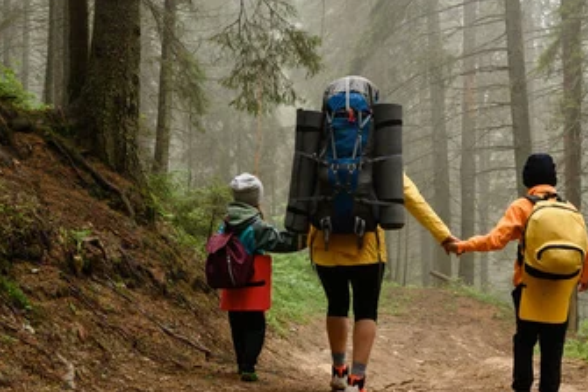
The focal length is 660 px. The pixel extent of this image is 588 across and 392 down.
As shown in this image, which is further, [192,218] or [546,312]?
[192,218]

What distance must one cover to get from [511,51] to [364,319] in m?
11.1

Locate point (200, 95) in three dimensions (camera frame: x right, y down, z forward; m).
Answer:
(-1.73, -1.90, 12.69)

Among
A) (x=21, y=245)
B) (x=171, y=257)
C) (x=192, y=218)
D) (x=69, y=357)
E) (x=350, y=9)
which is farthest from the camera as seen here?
(x=350, y=9)

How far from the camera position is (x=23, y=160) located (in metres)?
6.99

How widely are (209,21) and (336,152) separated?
25287 mm

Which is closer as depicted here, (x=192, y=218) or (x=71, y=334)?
(x=71, y=334)

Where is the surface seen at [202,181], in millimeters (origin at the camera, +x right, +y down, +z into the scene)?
(-3492, -587, 26554)

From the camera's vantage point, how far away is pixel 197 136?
2820cm

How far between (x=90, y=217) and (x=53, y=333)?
217cm

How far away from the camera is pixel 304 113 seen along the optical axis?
4.99m

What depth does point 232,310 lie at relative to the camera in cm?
545

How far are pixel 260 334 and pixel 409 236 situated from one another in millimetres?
26535

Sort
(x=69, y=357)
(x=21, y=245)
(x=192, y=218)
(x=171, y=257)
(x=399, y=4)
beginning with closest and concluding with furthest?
(x=69, y=357), (x=21, y=245), (x=171, y=257), (x=192, y=218), (x=399, y=4)

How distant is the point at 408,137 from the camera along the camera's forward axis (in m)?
27.3

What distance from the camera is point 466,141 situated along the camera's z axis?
22786 mm

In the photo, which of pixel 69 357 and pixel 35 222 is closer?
pixel 69 357

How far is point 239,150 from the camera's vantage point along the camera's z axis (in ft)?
86.9

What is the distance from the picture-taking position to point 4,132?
23.3 ft

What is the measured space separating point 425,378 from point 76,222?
16.2 ft

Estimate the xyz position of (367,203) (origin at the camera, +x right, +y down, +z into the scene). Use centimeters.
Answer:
(54, 5, 480)

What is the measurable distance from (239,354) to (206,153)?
866 inches

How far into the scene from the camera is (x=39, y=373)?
4010 mm
